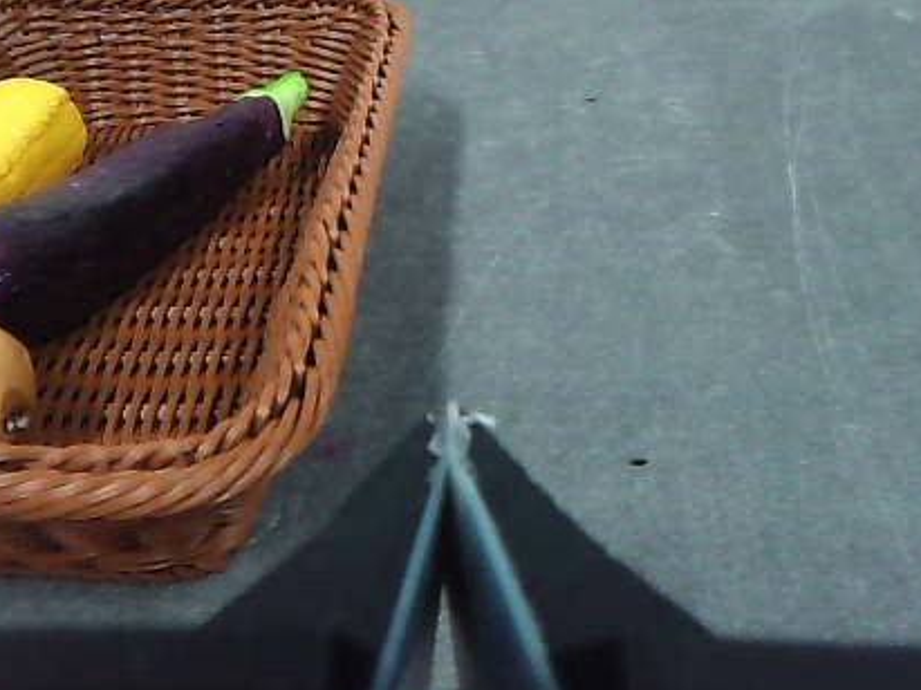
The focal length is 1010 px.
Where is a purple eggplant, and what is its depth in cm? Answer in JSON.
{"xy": [41, 260], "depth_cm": 29.4}
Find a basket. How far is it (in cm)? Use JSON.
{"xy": [196, 384], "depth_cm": 30.6}
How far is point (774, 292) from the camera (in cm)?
36.1
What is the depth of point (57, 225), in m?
0.303
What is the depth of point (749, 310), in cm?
35.2
